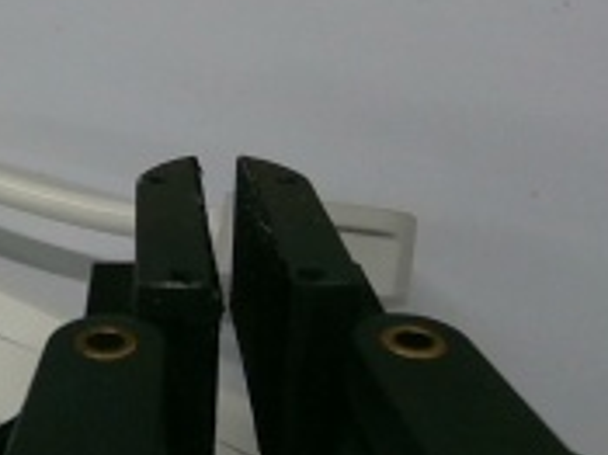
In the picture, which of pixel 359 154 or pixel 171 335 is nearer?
pixel 171 335

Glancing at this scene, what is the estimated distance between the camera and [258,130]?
7.76 inches

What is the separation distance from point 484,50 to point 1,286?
0.14 meters

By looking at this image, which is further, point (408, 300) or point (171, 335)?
point (408, 300)

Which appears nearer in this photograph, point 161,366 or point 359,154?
point 161,366

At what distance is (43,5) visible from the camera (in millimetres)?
224

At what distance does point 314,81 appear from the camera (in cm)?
20.8

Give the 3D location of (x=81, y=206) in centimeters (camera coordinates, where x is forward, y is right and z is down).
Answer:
(15.4, -4.7, -0.4)

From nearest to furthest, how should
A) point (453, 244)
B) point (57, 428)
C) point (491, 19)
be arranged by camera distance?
point (57, 428) → point (453, 244) → point (491, 19)

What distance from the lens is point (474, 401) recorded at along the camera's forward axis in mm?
68

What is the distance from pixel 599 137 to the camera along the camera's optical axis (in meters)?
0.20

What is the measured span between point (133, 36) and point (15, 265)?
0.08 metres

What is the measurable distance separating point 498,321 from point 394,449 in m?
0.11

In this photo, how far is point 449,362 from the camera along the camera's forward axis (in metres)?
0.07

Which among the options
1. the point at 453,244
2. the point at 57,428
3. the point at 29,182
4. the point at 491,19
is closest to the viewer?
the point at 57,428

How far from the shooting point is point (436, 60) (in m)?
0.21

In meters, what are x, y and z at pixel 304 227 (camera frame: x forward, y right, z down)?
(0.085, 0.000, 0.000)

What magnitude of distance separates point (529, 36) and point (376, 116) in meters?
0.05

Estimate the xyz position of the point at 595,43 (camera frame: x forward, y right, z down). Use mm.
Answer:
(219, 77, -50)

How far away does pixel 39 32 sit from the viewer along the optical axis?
0.711ft

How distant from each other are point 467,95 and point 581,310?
6.4 centimetres

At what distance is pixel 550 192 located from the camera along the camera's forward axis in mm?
190
